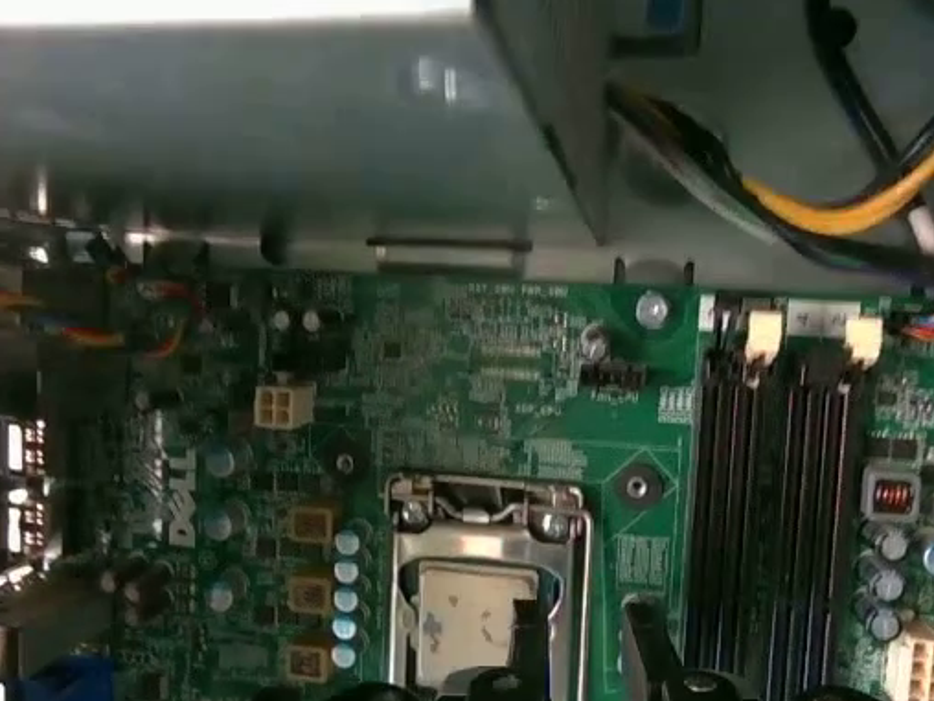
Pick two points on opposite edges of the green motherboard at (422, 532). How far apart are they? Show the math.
Actual span ≈ 15.0 cm
Edge pixels: (116, 525), (688, 539)
Apparent span = √((688 − 116)² + (539 − 525)²) = 572 px
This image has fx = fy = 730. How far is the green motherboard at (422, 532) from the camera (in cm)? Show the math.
Depth = focal length × actual span ÷ apparent span = 730 × 15.0 ÷ 572 = 19.1 cm
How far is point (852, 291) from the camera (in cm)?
16.9
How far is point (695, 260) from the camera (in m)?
0.178
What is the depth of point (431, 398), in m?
0.180
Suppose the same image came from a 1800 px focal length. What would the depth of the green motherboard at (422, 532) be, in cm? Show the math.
Depth = focal length × actual span ÷ apparent span = 1800 × 15.0 ÷ 572 = 47.2 cm
